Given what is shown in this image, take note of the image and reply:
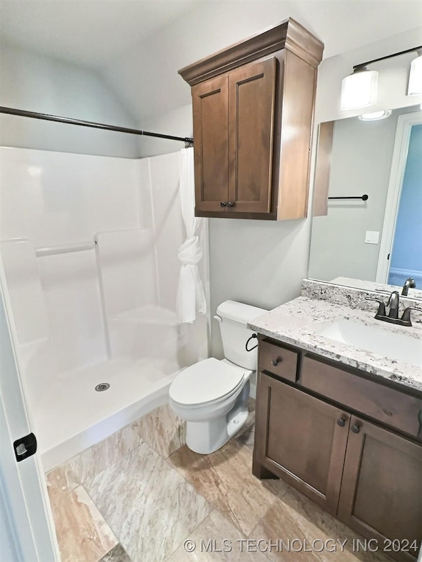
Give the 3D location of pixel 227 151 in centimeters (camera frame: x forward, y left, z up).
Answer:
(154, -9, 69)

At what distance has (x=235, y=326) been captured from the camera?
1920 millimetres

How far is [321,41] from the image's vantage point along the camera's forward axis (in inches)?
54.1

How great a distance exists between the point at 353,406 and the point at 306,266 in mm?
820

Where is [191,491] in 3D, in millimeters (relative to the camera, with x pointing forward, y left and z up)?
(1532, 103, -1110)

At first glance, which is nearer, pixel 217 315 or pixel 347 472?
pixel 347 472

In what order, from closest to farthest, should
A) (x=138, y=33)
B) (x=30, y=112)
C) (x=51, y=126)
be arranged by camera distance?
(x=30, y=112), (x=138, y=33), (x=51, y=126)

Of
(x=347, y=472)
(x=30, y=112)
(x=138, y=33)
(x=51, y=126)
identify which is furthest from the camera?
(x=51, y=126)

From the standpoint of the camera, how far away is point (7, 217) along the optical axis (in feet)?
6.57

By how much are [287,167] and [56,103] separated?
6.07 ft

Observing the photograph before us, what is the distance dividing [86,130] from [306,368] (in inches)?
94.6

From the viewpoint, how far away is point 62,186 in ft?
7.32

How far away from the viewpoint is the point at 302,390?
4.16 feet

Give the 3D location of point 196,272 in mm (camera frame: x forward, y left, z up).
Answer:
(2182, 107, 64)

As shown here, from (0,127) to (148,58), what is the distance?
109 cm

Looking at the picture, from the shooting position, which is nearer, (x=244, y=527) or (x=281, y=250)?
(x=244, y=527)

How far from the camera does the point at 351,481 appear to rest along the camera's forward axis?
118cm

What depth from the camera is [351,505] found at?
120 centimetres

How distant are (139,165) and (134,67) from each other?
0.75m

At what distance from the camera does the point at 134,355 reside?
104 inches

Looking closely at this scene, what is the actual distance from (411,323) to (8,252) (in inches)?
95.8

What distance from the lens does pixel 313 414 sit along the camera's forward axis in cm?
125

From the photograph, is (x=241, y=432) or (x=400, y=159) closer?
(x=400, y=159)
